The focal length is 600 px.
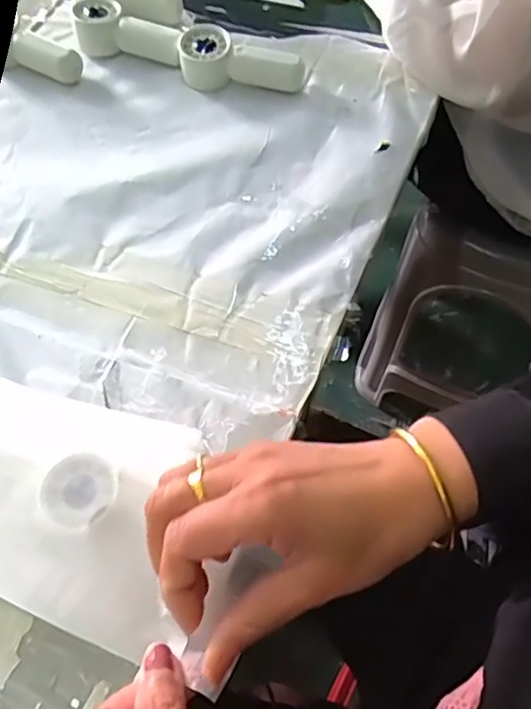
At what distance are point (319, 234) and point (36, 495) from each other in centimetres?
26.8

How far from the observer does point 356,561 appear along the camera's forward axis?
0.267 meters

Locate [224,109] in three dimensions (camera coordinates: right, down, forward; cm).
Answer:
(-3.6, -21.6, 53.3)

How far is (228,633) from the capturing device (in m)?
0.264

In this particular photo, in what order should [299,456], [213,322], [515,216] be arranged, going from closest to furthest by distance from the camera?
[299,456]
[213,322]
[515,216]

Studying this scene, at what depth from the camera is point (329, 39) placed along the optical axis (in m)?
0.581

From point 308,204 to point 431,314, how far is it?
2.795 ft

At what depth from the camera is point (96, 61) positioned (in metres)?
0.572

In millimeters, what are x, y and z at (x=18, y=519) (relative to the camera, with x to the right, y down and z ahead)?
(-132, 89, 325)

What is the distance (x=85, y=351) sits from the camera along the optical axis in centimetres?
41.4

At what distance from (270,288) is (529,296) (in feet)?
1.681

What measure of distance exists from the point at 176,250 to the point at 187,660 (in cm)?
28.3

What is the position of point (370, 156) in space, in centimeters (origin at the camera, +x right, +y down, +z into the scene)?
(8.6, -16.2, 49.3)

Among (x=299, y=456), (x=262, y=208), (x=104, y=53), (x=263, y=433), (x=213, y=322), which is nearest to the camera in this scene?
(x=299, y=456)

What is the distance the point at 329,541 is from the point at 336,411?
91.3 centimetres

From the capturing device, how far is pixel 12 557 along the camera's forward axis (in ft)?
1.033

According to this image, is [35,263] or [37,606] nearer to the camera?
[37,606]

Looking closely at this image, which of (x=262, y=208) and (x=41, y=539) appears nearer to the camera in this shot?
(x=41, y=539)

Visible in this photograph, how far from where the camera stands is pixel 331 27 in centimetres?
59.3

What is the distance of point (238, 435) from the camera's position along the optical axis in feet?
1.229

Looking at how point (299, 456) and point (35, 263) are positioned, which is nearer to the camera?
point (299, 456)

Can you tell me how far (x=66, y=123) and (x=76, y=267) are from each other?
172mm

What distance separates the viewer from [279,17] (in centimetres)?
60.5
